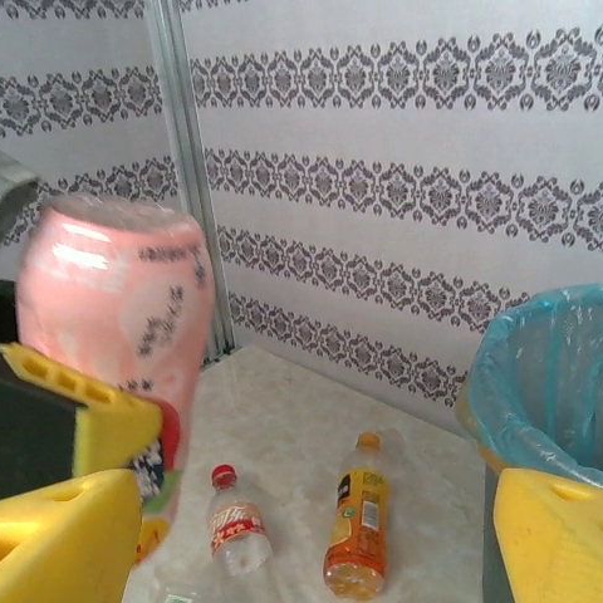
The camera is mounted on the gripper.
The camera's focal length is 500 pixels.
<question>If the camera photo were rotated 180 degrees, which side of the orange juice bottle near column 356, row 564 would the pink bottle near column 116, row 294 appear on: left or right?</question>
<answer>right</answer>
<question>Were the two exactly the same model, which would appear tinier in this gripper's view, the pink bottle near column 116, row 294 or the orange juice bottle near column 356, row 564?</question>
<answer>the orange juice bottle</answer>
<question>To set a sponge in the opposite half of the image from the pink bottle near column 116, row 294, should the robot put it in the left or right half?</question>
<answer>right</answer>
